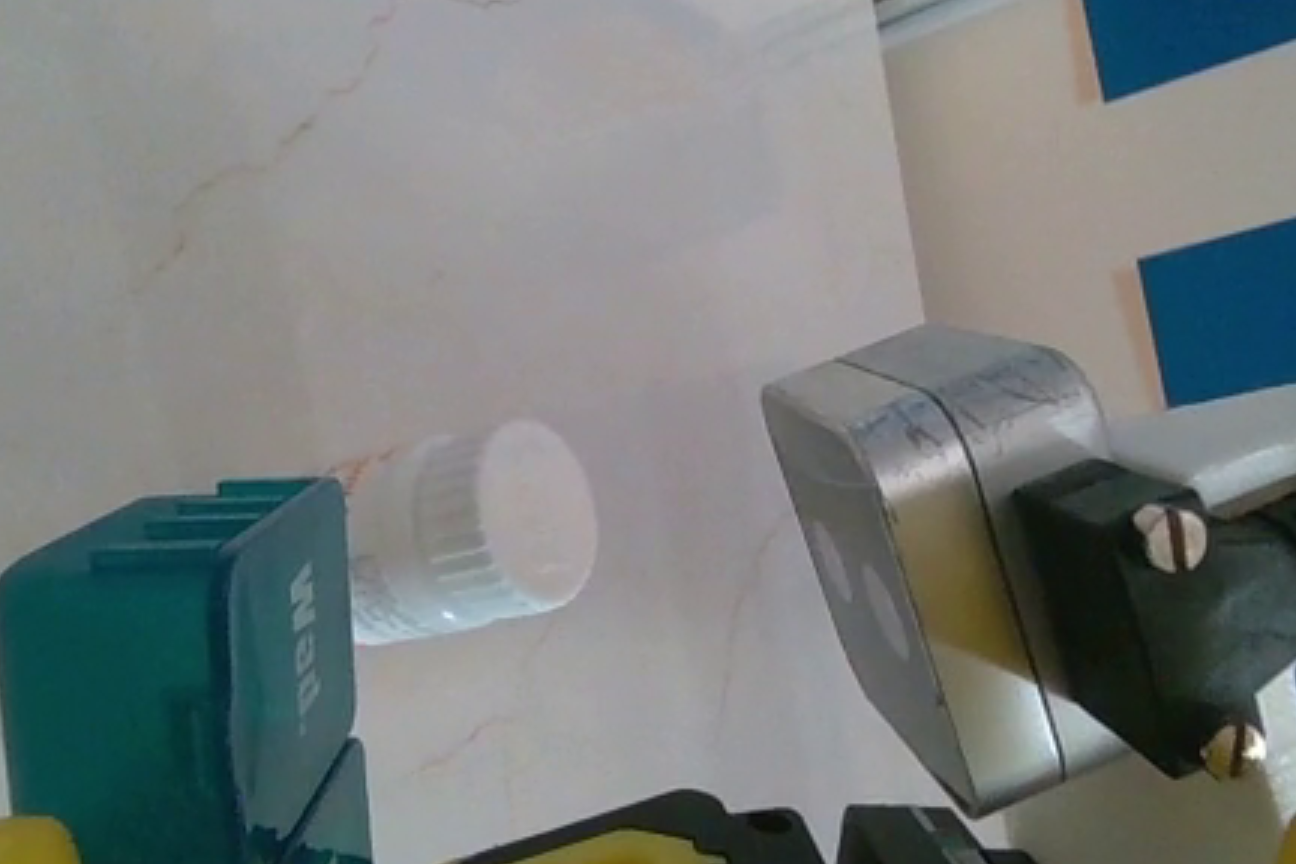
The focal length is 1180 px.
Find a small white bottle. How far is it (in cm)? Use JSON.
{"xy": [469, 526], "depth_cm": 23.7}
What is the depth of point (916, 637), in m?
0.107
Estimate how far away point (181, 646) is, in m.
0.090
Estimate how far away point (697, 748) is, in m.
0.433
